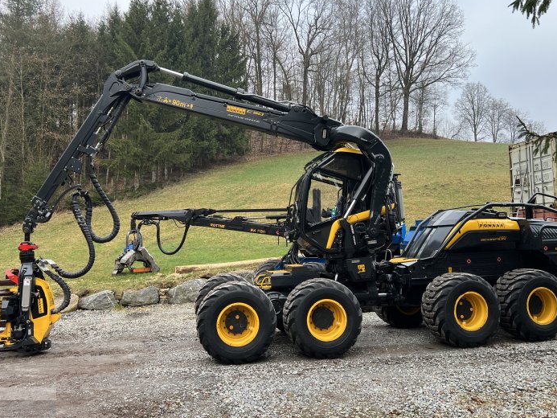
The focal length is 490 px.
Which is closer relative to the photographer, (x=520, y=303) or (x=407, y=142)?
(x=520, y=303)

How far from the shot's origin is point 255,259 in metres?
14.9

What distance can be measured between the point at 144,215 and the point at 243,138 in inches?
1278

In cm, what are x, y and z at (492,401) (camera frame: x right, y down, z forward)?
(179, 161, 414)

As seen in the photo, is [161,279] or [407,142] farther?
[407,142]

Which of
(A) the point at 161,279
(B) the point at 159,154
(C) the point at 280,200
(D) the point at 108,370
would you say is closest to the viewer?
(D) the point at 108,370

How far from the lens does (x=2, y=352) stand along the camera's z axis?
6306 mm

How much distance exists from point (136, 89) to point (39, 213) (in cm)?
202

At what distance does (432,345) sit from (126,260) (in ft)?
31.9

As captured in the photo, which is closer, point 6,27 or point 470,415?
point 470,415

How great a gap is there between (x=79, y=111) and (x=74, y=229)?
44.6 ft

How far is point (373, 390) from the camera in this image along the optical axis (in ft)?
14.7

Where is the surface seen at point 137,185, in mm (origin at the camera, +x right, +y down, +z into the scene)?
(-9918, -1666, 34575)

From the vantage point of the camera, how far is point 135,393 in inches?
176

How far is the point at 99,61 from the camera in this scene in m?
37.6

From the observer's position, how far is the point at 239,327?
562 centimetres

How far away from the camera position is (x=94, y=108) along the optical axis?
253 inches

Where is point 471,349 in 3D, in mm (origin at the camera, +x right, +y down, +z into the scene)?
(2359, 1715, 6049)

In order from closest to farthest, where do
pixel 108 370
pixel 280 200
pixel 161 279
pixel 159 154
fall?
1. pixel 108 370
2. pixel 161 279
3. pixel 280 200
4. pixel 159 154

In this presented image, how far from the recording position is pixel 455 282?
608 centimetres

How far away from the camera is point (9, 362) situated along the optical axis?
5818 millimetres

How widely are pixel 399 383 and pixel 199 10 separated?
42484 mm

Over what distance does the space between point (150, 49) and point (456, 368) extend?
113 feet
